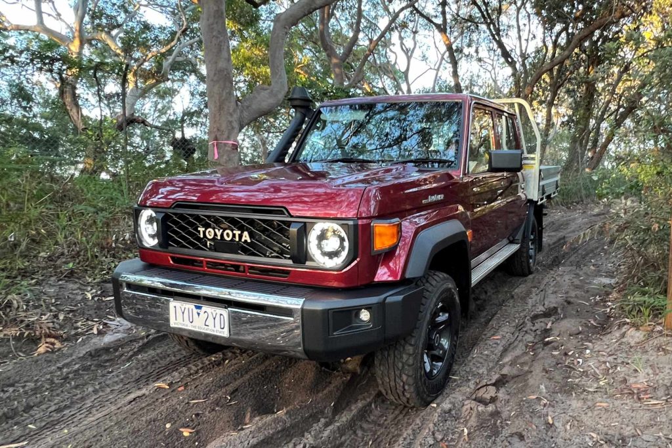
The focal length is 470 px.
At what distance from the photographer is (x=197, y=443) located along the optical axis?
2381mm

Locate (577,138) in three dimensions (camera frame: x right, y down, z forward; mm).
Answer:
(6408, -2267, 12383)

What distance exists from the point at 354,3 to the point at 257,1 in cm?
801

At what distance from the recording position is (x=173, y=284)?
2395mm

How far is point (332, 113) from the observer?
12.5 feet

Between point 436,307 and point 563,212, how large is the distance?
347 inches

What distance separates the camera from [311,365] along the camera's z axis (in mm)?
3129

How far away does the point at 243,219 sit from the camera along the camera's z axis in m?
2.41

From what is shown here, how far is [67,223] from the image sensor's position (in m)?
4.71

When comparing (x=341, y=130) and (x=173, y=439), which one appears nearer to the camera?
(x=173, y=439)

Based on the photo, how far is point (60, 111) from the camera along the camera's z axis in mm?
7371

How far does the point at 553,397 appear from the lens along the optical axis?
2688mm

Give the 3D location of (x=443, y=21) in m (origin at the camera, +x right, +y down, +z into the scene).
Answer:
(3.30, -6.21, 14.31)

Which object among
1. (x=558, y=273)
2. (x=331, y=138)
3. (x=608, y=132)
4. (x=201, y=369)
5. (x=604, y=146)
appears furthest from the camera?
(x=604, y=146)

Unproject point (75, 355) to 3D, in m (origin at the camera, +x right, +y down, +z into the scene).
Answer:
(-1.81, 0.92, 3.24)

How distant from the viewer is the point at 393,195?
234 centimetres

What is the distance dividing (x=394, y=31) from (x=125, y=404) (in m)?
20.1

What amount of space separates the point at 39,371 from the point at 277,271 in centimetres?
193

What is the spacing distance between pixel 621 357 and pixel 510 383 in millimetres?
758

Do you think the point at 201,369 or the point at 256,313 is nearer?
the point at 256,313

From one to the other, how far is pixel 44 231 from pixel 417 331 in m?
3.94

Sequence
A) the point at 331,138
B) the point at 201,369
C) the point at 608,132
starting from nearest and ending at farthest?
1. the point at 201,369
2. the point at 331,138
3. the point at 608,132

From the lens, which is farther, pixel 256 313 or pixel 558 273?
pixel 558 273
